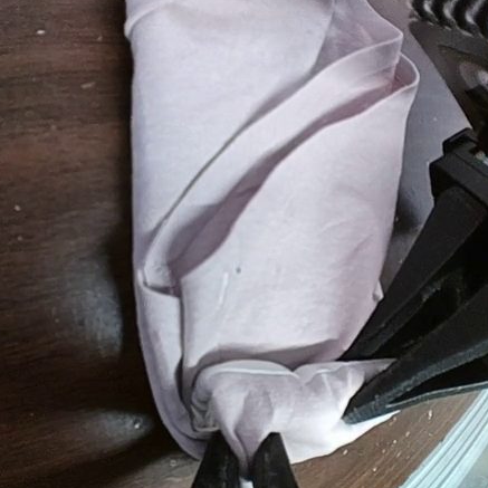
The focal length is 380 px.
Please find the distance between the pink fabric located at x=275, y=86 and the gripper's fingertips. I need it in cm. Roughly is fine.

10 centimetres

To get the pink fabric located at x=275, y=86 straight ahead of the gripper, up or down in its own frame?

up

